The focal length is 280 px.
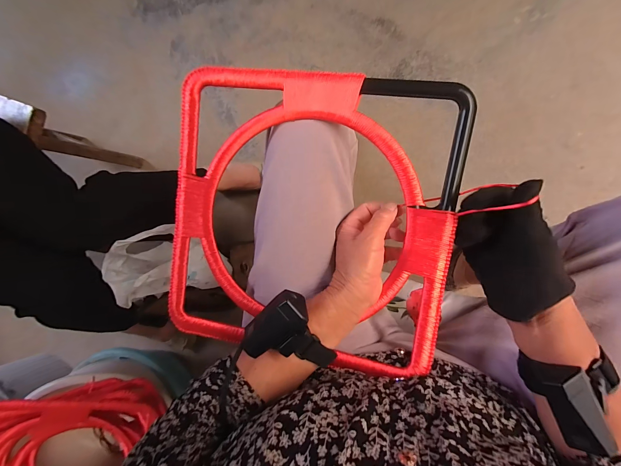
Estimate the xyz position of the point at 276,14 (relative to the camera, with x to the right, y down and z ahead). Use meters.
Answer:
(-0.108, -0.699, 0.881)

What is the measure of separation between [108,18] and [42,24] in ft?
0.995

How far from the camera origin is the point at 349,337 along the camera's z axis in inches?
13.62

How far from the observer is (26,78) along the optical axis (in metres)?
1.056

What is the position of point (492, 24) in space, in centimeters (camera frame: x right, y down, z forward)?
(53.8, -61.6, 81.6)

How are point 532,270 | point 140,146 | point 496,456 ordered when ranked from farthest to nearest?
point 140,146 > point 532,270 > point 496,456

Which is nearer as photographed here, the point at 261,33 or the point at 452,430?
the point at 452,430

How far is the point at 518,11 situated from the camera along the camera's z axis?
81.6 cm

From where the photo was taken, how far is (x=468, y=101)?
0.279 m

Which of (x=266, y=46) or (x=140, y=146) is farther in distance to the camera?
(x=140, y=146)

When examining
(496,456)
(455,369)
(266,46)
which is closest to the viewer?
(496,456)

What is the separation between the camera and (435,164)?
83.1 cm

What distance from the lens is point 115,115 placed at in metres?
1.072

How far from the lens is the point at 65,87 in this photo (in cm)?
108.3

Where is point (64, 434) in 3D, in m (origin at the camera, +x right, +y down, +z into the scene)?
(-0.748, 0.615, 0.838)

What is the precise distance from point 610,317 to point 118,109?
1.436m

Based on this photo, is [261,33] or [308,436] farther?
[261,33]

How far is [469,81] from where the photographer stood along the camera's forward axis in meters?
0.770

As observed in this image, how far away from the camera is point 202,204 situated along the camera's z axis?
357 millimetres

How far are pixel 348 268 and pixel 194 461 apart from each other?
22.0 cm

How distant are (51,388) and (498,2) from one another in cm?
153.6

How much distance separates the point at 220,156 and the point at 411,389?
0.330 meters

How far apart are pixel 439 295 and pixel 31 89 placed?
1563 mm
